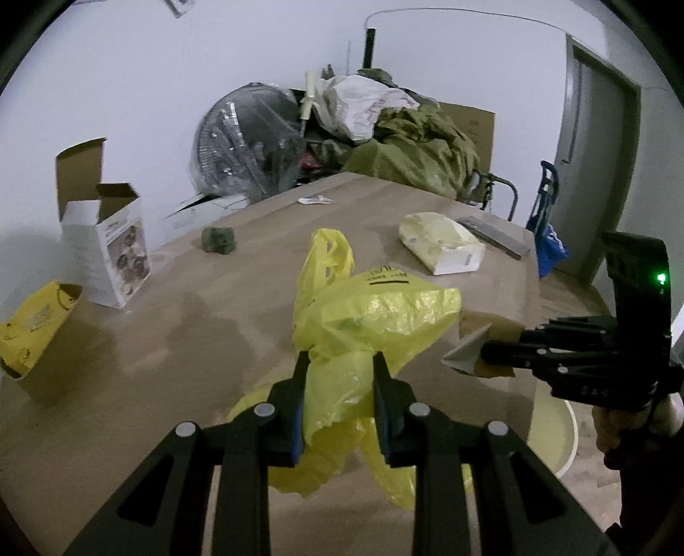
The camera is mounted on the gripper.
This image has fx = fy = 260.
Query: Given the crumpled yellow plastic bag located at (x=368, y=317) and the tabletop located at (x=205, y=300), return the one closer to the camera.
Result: the crumpled yellow plastic bag
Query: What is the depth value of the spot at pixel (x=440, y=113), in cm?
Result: Around 106.2 centimeters.
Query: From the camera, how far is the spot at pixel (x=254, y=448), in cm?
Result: It's roughly 5.9 centimeters from the lens.
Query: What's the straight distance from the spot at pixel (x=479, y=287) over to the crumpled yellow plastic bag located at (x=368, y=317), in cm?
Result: 31.2 centimeters or so.
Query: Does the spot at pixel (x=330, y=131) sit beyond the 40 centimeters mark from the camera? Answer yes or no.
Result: yes
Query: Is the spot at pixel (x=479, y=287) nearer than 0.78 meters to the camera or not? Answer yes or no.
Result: yes
